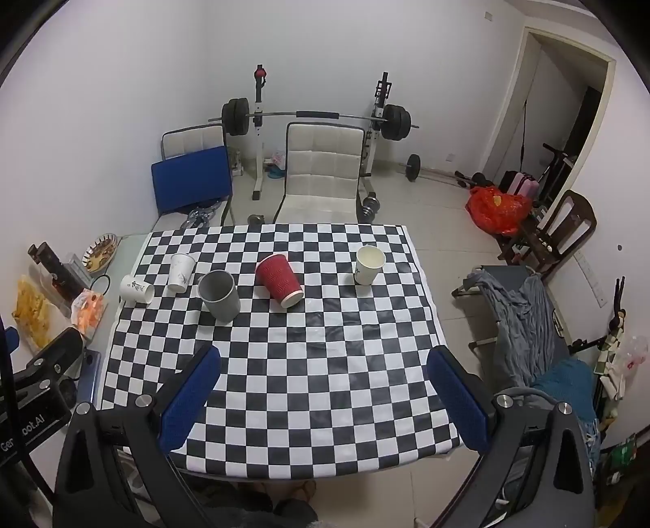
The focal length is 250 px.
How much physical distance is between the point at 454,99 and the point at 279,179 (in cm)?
204.9

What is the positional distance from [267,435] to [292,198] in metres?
1.240

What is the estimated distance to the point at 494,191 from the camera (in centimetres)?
200.7

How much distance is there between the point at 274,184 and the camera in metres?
2.242

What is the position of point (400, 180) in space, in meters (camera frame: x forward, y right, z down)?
(2.486, 0.847, -1.024)

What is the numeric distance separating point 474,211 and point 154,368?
2.733 m

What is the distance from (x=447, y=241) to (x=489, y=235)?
24.75 inches

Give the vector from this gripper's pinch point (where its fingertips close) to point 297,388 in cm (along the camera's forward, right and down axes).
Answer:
(37.4, -5.4, 21.0)

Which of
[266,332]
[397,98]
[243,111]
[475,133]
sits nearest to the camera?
[266,332]

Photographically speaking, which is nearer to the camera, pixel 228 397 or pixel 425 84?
pixel 228 397

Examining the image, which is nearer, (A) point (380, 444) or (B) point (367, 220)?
(A) point (380, 444)

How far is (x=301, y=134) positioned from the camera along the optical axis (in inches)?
45.69

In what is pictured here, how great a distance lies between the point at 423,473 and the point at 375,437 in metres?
0.924

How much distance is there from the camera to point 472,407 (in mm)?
67

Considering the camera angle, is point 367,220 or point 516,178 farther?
point 516,178

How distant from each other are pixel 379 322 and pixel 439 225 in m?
1.827

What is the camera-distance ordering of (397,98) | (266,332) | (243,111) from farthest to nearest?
(397,98), (243,111), (266,332)

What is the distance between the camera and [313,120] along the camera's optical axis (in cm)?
190.3

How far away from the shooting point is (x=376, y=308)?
0.641 m

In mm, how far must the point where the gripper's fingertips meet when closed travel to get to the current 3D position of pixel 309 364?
443

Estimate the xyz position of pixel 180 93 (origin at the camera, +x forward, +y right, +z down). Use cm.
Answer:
(117.6, -98.2, -125.6)

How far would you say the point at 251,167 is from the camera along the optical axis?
7.807 feet

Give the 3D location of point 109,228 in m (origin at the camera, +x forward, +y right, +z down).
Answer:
(0.798, -0.943, -0.207)

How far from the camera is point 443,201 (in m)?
2.344

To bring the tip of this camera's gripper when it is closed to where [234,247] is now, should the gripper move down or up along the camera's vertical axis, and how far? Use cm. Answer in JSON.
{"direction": "up", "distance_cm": 12.1}

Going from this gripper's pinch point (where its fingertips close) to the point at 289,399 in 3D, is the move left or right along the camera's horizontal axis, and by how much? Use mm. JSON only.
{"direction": "left", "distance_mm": 71}

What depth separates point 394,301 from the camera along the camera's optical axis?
65.7 cm
